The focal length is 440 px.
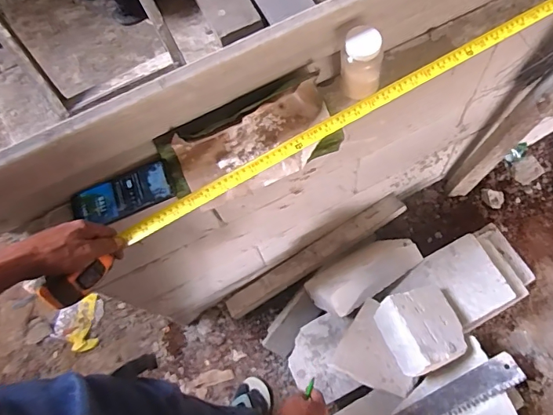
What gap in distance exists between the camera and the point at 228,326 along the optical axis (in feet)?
4.29

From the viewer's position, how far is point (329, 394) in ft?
3.55

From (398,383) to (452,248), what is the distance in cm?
37.5

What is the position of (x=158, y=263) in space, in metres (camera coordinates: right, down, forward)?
(-0.232, 0.112, 0.889)

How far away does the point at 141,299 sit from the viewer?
40.51 inches

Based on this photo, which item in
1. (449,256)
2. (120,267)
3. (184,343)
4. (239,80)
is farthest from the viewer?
(184,343)

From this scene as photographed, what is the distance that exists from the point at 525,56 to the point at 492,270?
52.0cm

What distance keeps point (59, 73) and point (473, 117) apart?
1568mm

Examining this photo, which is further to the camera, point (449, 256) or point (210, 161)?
point (449, 256)

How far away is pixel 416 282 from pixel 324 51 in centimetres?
67.7

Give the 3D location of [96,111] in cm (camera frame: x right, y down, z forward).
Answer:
(-22.8, -12.3, 57.9)

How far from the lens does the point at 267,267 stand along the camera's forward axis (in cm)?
124.9

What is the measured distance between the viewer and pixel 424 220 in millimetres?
1297

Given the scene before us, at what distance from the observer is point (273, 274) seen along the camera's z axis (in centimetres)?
126.2

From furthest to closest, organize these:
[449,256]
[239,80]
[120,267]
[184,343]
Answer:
[184,343], [449,256], [120,267], [239,80]

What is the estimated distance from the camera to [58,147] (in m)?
0.59

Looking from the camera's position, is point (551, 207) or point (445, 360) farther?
point (551, 207)

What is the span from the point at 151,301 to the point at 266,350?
41.5 centimetres

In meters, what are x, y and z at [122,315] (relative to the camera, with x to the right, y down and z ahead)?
(-0.500, 0.355, 1.480)

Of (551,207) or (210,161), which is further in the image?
(551,207)

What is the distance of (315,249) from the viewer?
48.49 inches

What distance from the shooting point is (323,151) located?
742mm

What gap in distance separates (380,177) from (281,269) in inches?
15.46
